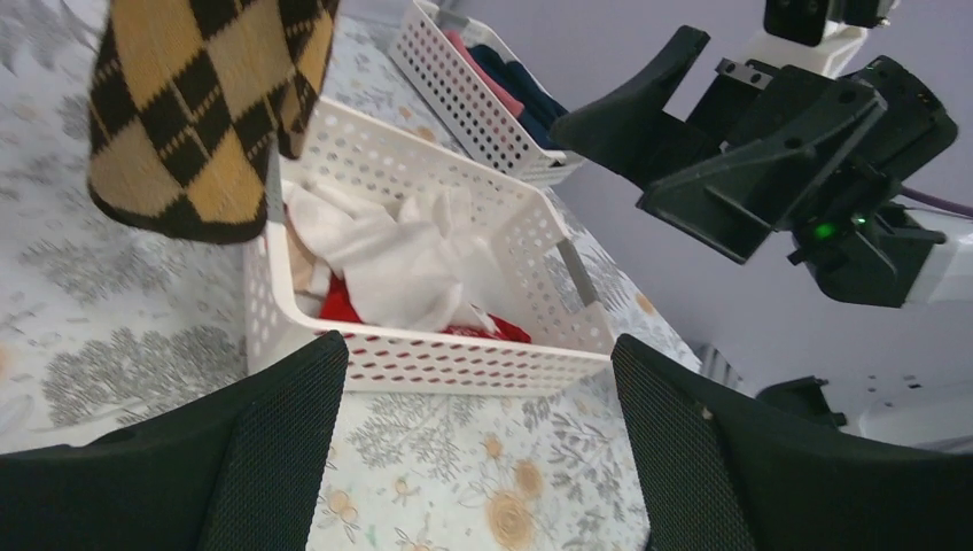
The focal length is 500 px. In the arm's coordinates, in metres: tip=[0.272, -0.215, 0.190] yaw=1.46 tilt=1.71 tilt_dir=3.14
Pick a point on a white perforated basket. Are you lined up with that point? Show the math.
White perforated basket: at (373, 160)
Spot straight below the gripper: (260, 543)
Offset right in the picture ≈ -0.029 m, after correcting for the viewing angle (in raw pixels, the point is right of the landing spot)
Offset up in the picture ≈ 0.287 m
Picture right, in the arm's axes = (cos(yaw), sin(yaw)) = (cos(1.46), sin(1.46)) = (0.111, 0.994)
Picture up, in the arm's axes = (-sin(yaw), cos(yaw)) = (-0.994, 0.111)
Move = offset right × picture right + offset up × picture up = -0.029 × (0.111, 0.994) + 0.287 × (-0.994, 0.111) = (-0.288, 0.003) m
New position = tip + move = (0.272, -0.215) + (-0.288, 0.003) = (-0.016, -0.212) m
Length of the move = √((-0.288)² + 0.003²) = 0.288 m
Lined up (within 0.02 m)? 0.288 ≥ 0.02, so no
